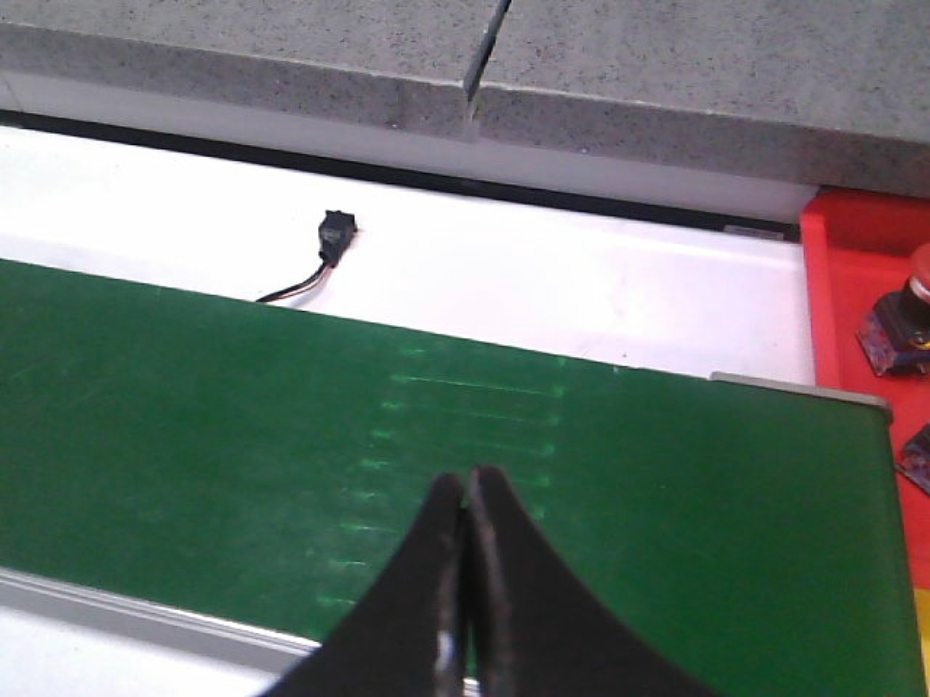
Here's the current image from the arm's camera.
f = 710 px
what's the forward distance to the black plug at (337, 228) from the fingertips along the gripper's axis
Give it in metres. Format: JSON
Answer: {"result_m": 0.368}
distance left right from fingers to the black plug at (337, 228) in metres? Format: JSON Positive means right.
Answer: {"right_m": -0.087}
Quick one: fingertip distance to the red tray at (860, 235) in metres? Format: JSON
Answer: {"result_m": 0.429}
